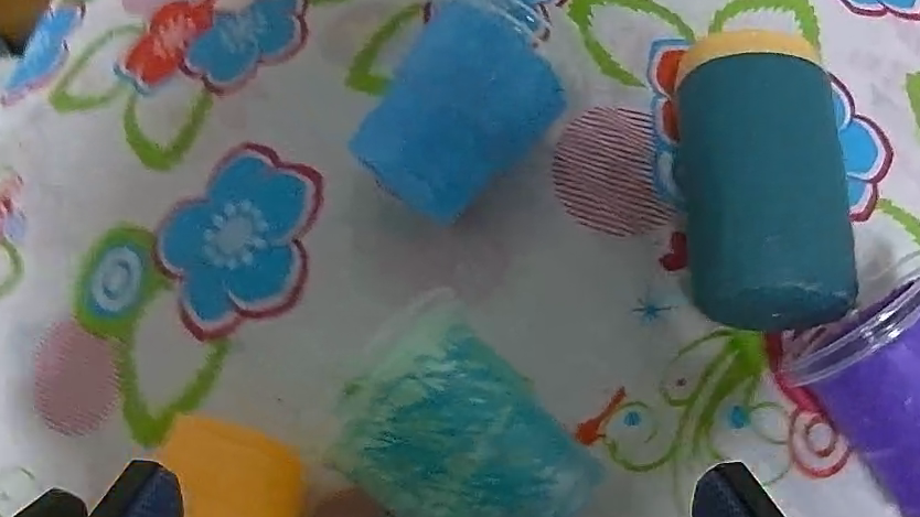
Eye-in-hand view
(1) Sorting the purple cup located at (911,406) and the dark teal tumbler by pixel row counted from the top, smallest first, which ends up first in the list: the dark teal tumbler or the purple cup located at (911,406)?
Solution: the dark teal tumbler
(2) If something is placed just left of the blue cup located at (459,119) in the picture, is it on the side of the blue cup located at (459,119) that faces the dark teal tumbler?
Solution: no
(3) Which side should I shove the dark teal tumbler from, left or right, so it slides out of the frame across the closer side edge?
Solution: left
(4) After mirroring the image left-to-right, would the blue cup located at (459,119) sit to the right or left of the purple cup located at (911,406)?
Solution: right
